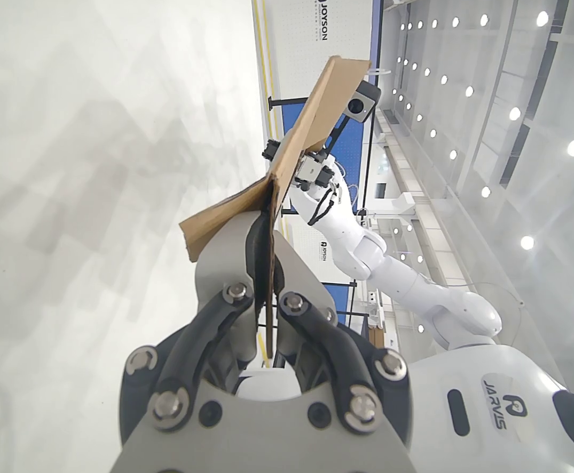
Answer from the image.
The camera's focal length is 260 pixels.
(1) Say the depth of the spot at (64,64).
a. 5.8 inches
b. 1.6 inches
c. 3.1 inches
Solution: a
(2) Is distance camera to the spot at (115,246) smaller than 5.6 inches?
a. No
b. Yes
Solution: a
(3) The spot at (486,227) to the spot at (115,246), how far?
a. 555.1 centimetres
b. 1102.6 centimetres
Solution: a
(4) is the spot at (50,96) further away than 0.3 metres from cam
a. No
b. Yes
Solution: a
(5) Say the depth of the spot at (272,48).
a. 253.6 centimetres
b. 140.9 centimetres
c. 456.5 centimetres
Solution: a
